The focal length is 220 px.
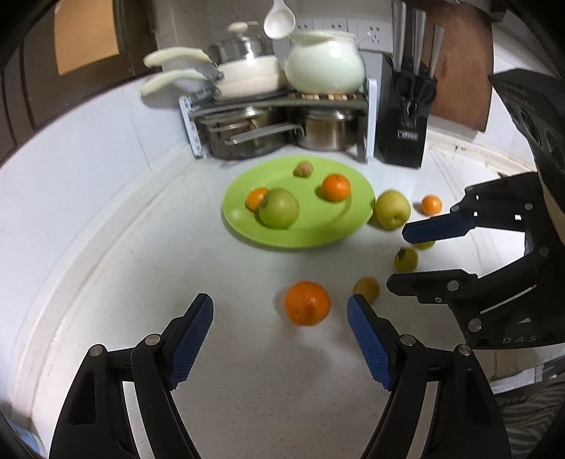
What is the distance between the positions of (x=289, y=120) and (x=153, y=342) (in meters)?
0.482

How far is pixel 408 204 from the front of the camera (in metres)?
0.239

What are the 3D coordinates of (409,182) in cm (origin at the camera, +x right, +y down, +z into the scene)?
(23.8, -10.5, 33.9)

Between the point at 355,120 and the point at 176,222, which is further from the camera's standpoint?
the point at 355,120

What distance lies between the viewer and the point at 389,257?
235 mm

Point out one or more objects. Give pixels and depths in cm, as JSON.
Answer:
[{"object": "orange", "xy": [307, 302], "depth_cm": 17.2}, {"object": "green plate", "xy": [318, 230], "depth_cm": 26.3}, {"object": "apple", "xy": [279, 208], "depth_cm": 25.2}]

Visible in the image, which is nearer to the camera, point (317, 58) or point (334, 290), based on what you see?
point (334, 290)

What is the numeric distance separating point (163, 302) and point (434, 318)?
302mm

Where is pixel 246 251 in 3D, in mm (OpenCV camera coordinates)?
(-41, 15, 266)

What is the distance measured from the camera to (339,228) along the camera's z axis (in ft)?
0.837

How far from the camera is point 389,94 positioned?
11.43 inches

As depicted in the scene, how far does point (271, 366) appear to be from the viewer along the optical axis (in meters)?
0.168

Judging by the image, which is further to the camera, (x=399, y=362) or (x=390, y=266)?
(x=390, y=266)

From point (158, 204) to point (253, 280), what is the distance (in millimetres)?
277

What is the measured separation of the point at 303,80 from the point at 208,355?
42.6 cm

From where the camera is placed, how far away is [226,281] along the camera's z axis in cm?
23.9

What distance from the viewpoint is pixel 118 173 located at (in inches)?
12.23

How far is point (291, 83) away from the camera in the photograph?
0.331 meters
